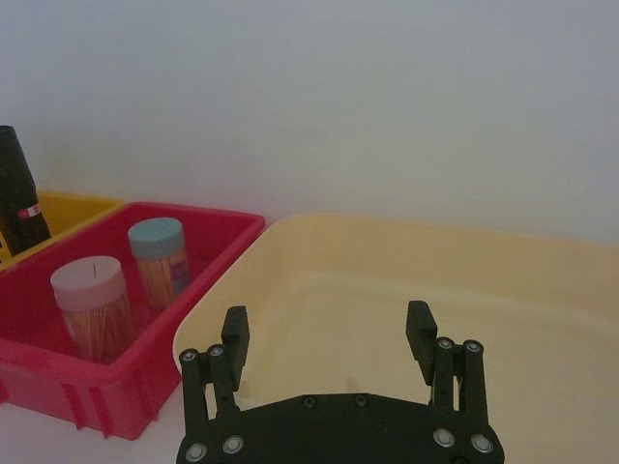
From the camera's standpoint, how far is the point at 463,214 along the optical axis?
0.372 metres

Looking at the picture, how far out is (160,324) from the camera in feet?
0.809

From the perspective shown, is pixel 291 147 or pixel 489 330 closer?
pixel 489 330

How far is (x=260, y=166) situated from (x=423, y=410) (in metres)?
0.350

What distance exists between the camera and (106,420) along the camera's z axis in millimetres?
246

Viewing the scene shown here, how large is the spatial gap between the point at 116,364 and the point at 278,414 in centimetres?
15.6

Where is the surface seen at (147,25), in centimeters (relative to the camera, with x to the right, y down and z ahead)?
(-17.1, -21.6, 39.3)

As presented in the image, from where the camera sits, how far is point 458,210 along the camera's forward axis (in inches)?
14.67

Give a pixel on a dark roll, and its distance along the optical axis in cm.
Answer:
[17, 189], 40.8 cm

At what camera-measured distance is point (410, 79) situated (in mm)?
339

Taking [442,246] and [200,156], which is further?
[200,156]

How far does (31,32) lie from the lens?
0.442 meters

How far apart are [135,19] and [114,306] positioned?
30.0 centimetres

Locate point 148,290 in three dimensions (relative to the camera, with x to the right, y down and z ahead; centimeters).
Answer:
(-15.2, 5.5, 35.4)

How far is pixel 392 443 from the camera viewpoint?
9.8 cm

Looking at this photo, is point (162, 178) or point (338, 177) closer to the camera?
point (338, 177)

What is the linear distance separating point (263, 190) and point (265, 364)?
0.669ft

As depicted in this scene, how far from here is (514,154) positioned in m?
0.338
